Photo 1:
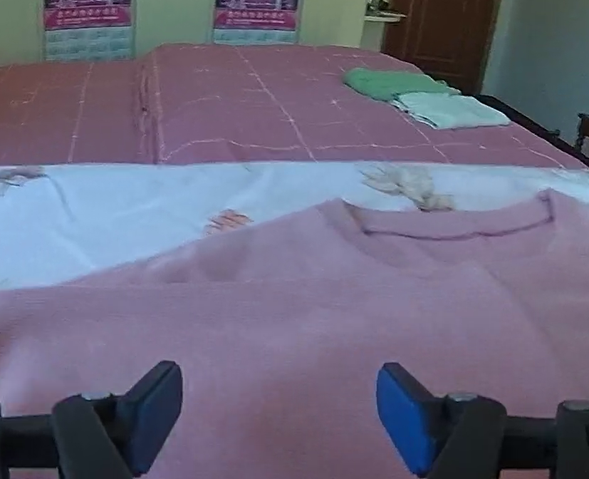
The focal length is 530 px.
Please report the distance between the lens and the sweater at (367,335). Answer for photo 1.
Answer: 21.9 cm
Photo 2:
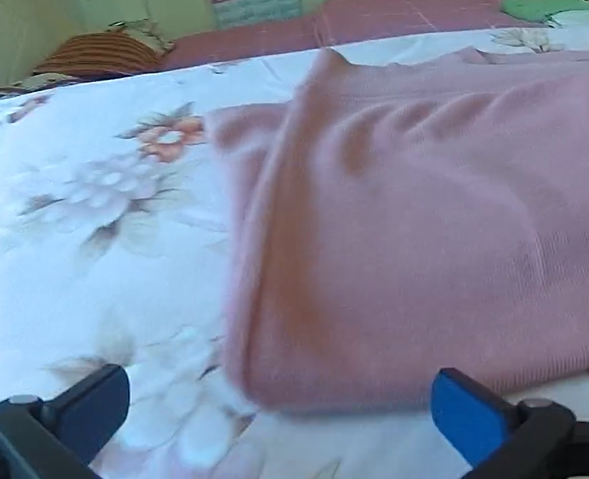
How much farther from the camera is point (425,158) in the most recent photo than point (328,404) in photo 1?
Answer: 7.4 cm
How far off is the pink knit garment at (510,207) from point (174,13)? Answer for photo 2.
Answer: 233.8 cm
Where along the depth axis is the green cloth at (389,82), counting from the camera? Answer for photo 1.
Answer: 145.9 cm
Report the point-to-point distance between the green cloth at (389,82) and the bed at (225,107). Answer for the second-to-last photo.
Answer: 52.4 cm
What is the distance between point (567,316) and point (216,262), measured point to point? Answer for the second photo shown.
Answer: 14.5 cm
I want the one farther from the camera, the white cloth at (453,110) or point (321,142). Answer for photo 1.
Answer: the white cloth at (453,110)
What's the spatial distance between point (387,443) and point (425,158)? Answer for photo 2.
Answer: 15.5 cm
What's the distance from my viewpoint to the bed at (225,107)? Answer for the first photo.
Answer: 119.1 cm
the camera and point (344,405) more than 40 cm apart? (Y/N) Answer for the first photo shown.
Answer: N
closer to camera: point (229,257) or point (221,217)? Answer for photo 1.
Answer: point (229,257)
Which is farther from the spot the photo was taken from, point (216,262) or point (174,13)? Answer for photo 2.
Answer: point (174,13)
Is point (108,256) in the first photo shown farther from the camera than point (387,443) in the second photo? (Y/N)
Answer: Y
